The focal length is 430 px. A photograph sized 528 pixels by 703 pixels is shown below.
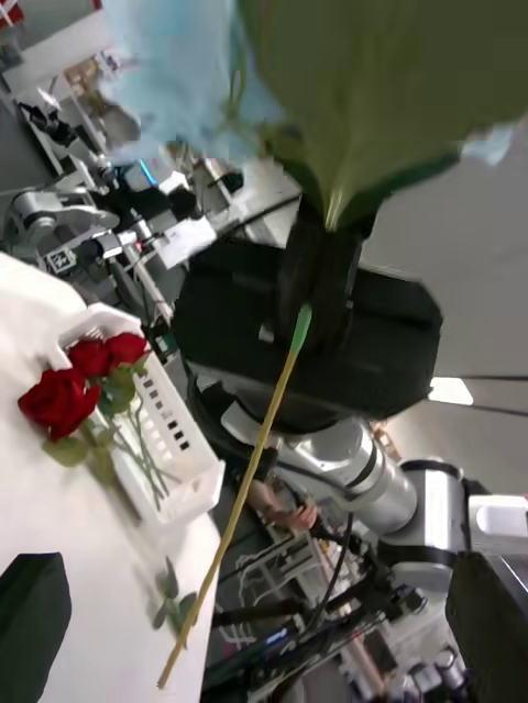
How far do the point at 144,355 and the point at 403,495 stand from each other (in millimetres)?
505

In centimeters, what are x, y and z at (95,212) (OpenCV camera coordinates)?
(-78.8, -66.2, 203.5)

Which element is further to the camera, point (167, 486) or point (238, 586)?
point (238, 586)

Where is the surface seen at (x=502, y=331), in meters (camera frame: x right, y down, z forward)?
(1.988, -0.170, 3.542)

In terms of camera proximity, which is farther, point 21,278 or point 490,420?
point 490,420

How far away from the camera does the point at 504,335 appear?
139.68 inches

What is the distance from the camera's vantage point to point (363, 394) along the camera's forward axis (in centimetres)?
18.1

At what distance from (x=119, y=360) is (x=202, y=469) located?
0.294 m

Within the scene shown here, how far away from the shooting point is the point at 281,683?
3.641ft

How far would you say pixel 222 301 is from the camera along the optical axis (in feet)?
0.642

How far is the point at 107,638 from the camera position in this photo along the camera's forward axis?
1.438 ft

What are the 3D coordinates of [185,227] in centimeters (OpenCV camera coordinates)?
(-52.7, -86.0, 298.6)

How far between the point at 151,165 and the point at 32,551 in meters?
2.014

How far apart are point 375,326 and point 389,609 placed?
1.157 meters

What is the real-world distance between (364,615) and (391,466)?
2.938 ft

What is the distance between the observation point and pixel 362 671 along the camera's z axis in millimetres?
2329

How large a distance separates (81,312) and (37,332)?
0.312ft

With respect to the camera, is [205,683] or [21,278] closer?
[21,278]

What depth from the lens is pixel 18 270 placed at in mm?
769

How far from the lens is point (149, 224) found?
214.0cm

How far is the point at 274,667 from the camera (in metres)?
1.091

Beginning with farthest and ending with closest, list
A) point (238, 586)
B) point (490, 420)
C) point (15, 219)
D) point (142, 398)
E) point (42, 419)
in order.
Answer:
point (490, 420) → point (238, 586) → point (15, 219) → point (142, 398) → point (42, 419)

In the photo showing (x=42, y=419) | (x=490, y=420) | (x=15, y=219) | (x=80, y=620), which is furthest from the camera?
(x=490, y=420)
